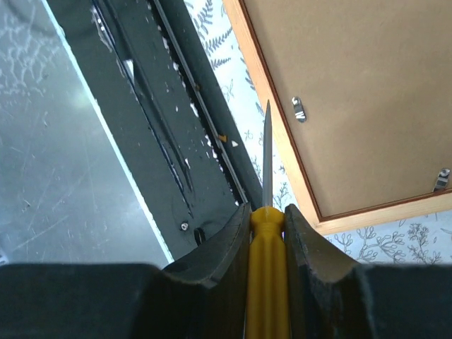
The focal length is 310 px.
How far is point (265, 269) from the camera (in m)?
0.105
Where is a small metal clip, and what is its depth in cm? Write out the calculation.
Location: (444, 173)
Opposite edges: (439, 190), (447, 168)
Apparent span = sqrt((447 - 439)**2 + (190 - 168)**2) = 23 px
True span ~ 1.9 cm
Depth = focal length * true span / apparent span = 310 * 1.9 / 23 = 25.6 cm
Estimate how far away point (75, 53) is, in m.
0.348
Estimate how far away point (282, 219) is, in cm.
12.4
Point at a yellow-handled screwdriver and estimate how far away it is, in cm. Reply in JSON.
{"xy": [268, 317], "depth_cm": 9.6}
